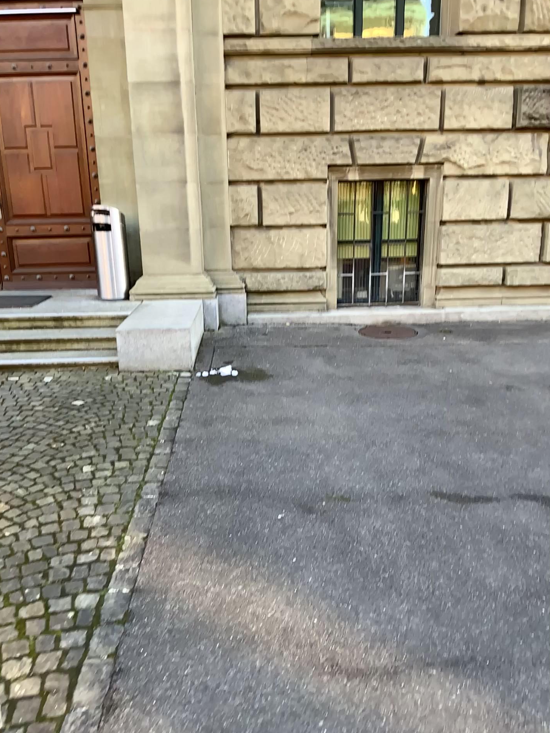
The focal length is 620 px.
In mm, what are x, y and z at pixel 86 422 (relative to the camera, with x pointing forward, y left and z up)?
(4327, 1324, -399)

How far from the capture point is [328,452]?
12.7 ft

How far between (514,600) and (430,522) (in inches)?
25.0

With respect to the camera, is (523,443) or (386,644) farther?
(523,443)

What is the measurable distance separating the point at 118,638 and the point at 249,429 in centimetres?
203

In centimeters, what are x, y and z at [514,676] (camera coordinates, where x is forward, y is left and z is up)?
(214, -82, -107)

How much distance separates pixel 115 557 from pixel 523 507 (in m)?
2.06

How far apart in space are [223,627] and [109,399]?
2.68 m

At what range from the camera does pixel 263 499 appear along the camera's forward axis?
3344mm

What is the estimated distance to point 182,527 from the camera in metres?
3.06

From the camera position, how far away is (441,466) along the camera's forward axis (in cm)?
368

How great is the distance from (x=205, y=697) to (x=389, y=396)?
3.04m

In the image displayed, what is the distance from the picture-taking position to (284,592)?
258 centimetres

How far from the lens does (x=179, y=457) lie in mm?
3818

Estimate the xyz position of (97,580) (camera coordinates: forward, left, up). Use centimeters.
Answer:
(268, 77, -93)

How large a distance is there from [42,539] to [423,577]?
5.88ft

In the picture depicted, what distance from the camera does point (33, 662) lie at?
7.28ft

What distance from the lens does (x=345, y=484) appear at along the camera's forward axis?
11.4 ft

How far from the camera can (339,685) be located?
209cm
